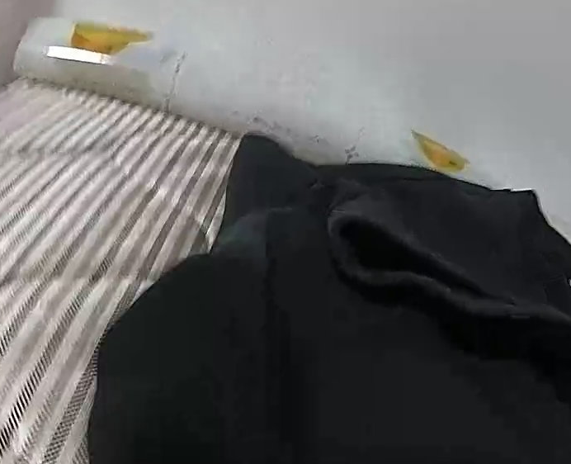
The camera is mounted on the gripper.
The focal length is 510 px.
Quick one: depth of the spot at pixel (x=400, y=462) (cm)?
13.5 cm
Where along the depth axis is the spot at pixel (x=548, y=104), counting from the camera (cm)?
36.1 cm
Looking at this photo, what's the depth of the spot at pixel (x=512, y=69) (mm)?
352 mm
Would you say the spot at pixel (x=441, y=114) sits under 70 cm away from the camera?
yep
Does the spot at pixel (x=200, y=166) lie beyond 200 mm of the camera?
yep
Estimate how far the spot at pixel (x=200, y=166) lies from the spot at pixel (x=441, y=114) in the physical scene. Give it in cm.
20.0 cm
